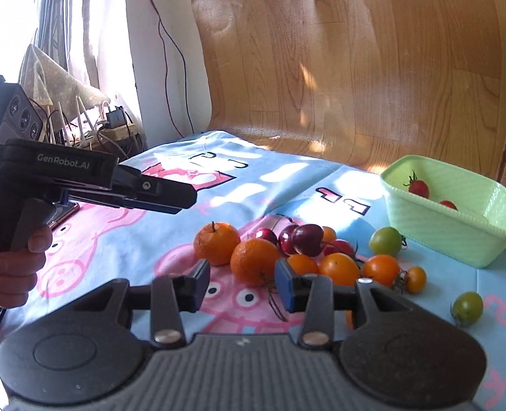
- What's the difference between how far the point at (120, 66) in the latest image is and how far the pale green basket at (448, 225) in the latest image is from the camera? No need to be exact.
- 466 mm
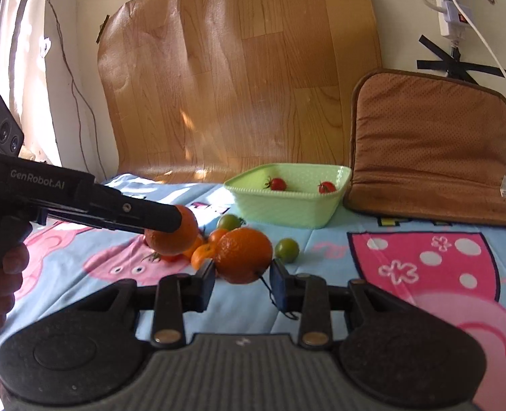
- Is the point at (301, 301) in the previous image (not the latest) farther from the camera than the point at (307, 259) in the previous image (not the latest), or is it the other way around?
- the point at (307, 259) in the previous image (not the latest)
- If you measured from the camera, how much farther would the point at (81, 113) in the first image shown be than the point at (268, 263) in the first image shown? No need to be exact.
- 419 mm
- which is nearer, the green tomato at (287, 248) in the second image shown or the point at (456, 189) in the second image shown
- the green tomato at (287, 248) in the second image shown
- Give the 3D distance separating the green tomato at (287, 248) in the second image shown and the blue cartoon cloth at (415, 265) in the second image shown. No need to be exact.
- 141 mm
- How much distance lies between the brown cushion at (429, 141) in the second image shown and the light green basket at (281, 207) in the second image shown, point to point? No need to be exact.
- 322 mm
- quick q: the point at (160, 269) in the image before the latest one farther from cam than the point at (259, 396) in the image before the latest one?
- yes
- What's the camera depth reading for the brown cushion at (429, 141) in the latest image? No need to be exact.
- 373 mm
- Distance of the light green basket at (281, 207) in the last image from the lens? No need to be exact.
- 323 mm
